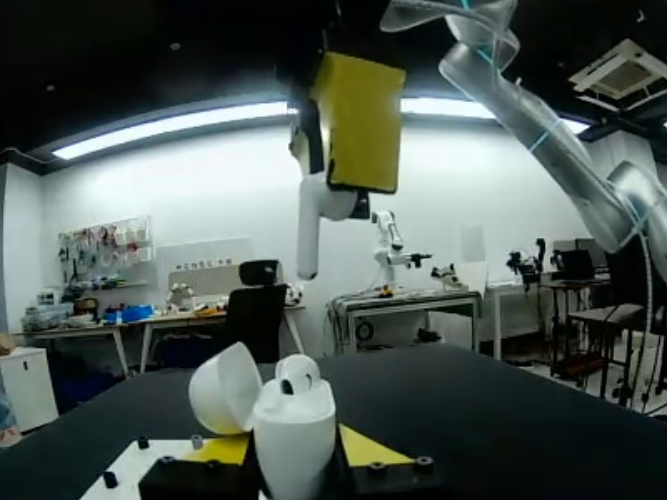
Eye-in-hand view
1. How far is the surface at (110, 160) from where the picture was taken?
10.2 ft
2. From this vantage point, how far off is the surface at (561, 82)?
10.6 ft
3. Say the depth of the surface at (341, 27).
0.3 ft
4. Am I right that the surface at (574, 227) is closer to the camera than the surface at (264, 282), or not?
No
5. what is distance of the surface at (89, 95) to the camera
8.8 ft
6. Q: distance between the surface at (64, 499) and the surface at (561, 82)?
15.9 ft
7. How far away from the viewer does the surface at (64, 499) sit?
0.5 ft
